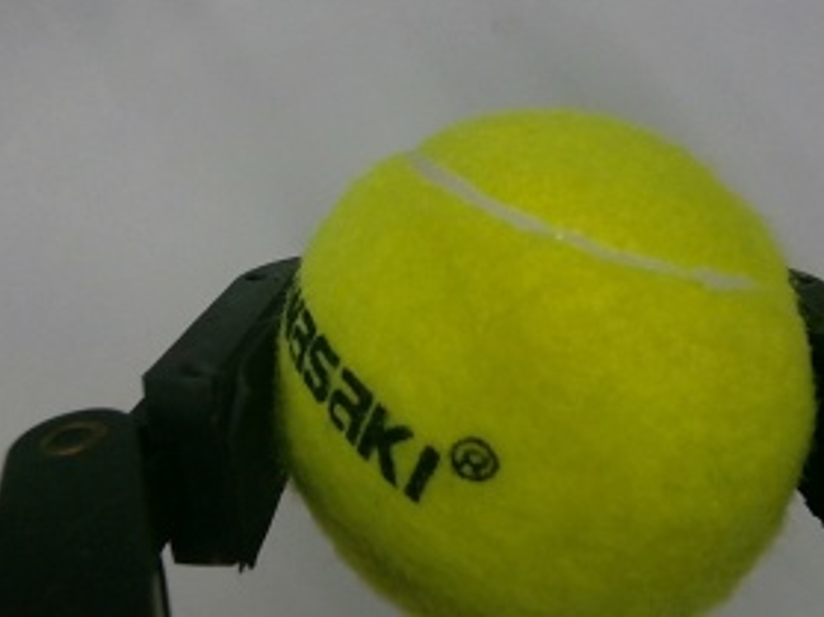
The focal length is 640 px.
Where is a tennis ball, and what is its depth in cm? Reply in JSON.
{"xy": [544, 382], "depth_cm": 5.8}
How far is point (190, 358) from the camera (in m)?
0.070
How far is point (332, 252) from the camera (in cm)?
7.3
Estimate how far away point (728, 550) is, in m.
0.061
